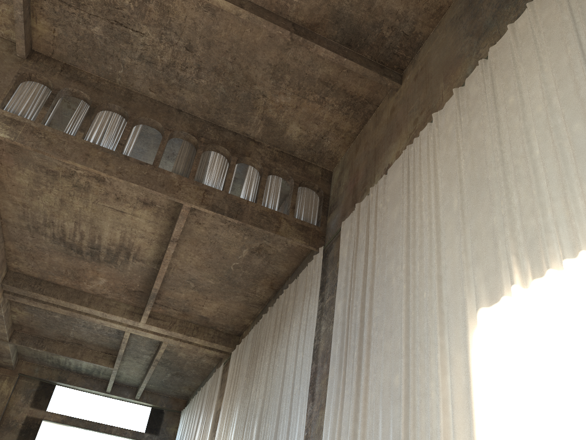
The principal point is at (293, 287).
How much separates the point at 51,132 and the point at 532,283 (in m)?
10.3

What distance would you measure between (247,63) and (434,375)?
28.2 ft

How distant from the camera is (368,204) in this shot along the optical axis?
10.3 meters

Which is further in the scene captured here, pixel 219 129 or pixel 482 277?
pixel 219 129

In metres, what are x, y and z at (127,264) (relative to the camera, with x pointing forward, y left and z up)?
(15.43, 5.08, 0.73)

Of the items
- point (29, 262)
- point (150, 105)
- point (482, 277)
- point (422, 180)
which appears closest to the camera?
point (482, 277)

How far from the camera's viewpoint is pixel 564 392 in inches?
178

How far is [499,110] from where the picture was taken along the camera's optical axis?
22.8ft

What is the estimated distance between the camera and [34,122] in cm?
1105

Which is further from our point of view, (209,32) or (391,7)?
(209,32)

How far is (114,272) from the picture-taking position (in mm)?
15982

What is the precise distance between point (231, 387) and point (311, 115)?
9143 mm

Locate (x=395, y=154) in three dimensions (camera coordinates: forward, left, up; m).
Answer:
(10.29, -2.09, 2.73)

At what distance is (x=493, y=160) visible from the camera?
264 inches

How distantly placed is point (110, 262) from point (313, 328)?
25.0 ft

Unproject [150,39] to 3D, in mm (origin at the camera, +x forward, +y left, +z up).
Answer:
(11331, 3204, 5600)

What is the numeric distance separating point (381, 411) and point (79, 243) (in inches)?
435

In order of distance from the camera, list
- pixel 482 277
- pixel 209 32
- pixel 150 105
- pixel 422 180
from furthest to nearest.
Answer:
pixel 150 105
pixel 209 32
pixel 422 180
pixel 482 277

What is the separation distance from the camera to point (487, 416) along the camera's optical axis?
17.3 ft

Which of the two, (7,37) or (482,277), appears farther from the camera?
(7,37)

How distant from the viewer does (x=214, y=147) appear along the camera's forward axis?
42.5ft

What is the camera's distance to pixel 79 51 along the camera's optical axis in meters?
11.8

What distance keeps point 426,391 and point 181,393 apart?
809 inches
